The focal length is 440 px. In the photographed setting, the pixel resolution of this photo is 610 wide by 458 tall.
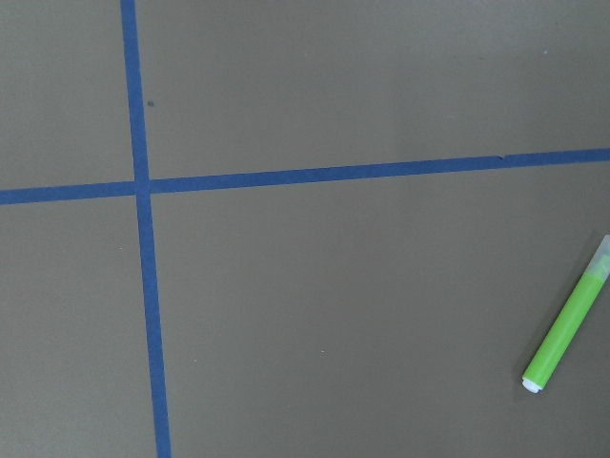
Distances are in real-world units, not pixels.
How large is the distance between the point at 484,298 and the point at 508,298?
1.9 centimetres

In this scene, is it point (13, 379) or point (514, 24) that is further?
point (514, 24)

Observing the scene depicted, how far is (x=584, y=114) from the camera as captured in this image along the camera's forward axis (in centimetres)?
34.7

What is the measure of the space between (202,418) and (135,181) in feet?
0.583

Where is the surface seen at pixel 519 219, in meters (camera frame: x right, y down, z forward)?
(0.166, -0.008, 0.342)

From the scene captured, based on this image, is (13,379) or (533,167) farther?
(533,167)

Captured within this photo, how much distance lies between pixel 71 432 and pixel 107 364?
0.176ft

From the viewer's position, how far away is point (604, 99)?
13.73 inches

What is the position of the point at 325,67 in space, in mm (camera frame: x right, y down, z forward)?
(15, -122, 330)

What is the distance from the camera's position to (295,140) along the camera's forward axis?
1.075 ft

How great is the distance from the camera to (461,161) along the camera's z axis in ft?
1.111

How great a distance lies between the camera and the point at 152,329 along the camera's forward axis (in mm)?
319

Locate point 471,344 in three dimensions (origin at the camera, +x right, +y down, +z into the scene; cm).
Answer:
(12.7, 8.7, 33.8)

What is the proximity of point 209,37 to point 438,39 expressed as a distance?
173mm

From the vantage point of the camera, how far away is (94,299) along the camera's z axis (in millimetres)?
315

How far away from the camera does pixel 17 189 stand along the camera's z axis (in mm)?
311

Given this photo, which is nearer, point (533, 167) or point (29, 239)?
point (29, 239)

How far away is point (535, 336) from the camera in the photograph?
343mm

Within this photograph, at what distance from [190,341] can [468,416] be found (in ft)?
0.715

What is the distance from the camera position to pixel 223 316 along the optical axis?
0.323m

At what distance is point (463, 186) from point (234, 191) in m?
0.173
